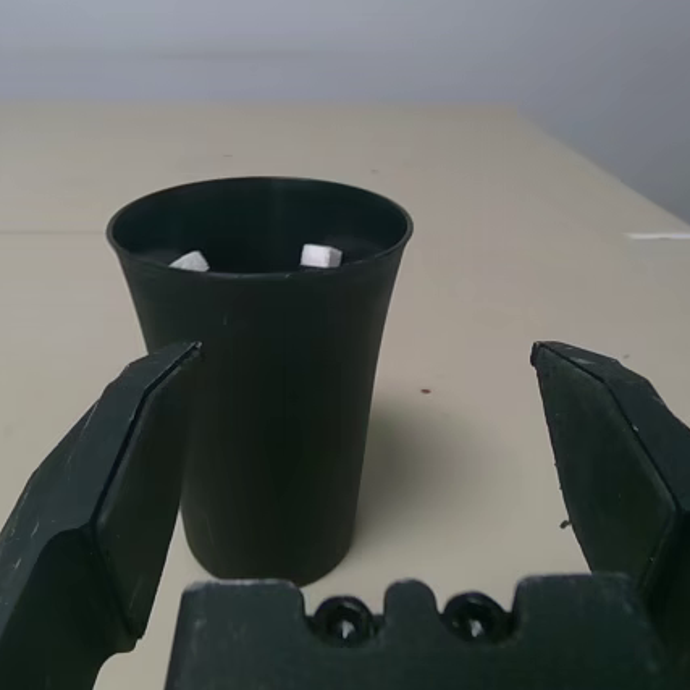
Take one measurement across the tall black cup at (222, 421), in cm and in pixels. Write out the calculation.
True size: about 13.5 cm
Endpoints: (196, 557), (270, 178)
Size in the image = sqrt((270 - 196)^2 + (557 - 178)^2) = 386 px
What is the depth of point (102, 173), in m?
0.686
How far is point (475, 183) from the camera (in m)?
0.679
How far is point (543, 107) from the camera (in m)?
1.167
